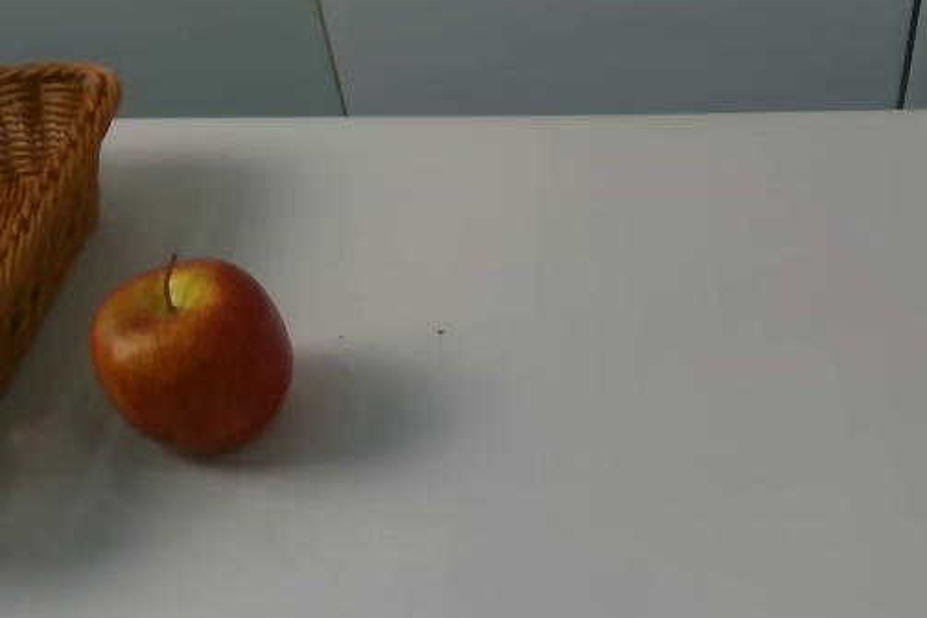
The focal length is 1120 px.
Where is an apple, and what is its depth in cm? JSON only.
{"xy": [192, 351], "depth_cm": 47.0}
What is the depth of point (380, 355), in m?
0.545
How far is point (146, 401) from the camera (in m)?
0.474
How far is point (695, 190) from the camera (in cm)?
62.9
